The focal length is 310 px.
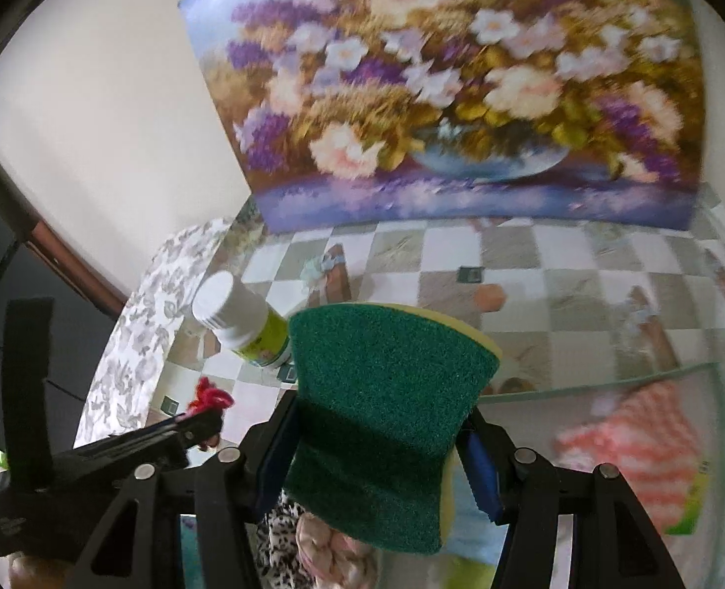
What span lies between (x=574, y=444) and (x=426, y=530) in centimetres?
14.2

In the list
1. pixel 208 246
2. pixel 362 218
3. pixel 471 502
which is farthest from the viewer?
pixel 208 246

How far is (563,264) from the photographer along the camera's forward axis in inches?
9.99

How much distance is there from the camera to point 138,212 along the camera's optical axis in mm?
616

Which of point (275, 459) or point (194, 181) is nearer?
point (275, 459)

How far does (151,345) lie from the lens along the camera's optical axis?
15.89 inches

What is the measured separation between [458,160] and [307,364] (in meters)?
0.28

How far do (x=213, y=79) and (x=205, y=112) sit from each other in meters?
0.12

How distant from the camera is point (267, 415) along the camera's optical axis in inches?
10.63

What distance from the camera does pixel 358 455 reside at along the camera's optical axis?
0.09 meters

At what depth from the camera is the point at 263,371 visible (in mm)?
302

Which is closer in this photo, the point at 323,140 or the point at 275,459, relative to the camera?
the point at 275,459

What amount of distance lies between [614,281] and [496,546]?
0.26 metres

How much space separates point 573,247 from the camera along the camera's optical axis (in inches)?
10.26

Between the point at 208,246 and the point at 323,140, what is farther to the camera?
the point at 208,246

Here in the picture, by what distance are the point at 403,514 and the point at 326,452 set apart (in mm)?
37

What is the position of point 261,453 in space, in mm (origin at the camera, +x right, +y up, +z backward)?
(-29, -44, -74)

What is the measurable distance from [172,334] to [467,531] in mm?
447

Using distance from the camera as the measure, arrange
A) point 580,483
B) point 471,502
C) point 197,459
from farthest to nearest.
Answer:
point 197,459 > point 471,502 > point 580,483

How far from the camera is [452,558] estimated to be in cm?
14.1

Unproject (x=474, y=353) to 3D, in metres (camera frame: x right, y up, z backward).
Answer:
(0.033, -0.017, -0.083)

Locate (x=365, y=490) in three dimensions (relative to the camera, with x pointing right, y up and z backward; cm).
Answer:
(0.1, -6.9, -9.2)

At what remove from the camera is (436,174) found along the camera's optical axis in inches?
12.14
